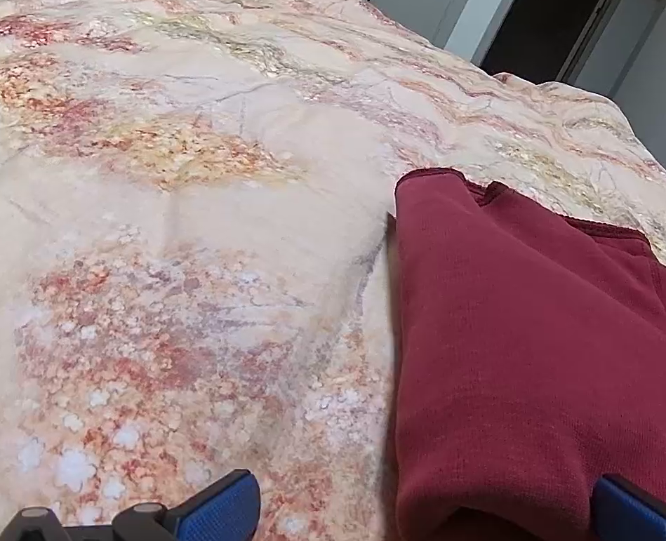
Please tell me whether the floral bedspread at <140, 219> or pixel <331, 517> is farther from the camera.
The floral bedspread at <140, 219>, it's more distant.
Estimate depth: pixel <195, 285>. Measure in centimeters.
21.0 cm.
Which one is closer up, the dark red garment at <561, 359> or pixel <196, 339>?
The dark red garment at <561, 359> is the nearer one.
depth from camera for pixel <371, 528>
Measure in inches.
Roughly 5.6 in from the viewpoint.
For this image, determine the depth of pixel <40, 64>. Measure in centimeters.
Pixel <40, 64> sits about 34.9 cm away.
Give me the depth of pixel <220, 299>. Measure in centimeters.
The camera is 20.8 cm from pixel <220, 299>.
